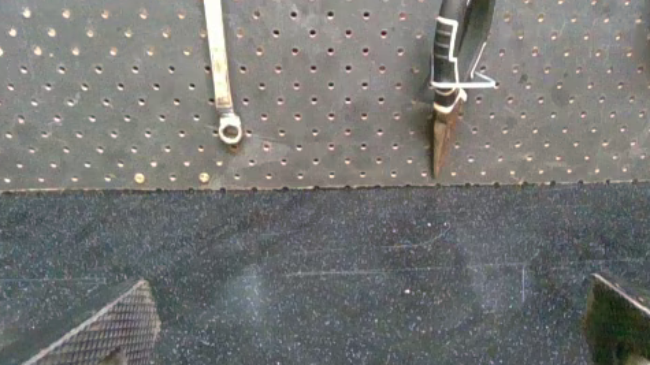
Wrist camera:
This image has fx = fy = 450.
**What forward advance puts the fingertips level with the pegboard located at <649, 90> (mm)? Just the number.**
285

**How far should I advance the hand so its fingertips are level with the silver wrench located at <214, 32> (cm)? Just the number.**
23.8

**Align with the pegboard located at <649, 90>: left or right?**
right

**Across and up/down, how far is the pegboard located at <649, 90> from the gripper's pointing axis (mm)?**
right 220; down 50

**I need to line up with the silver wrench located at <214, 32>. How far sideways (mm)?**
left 118

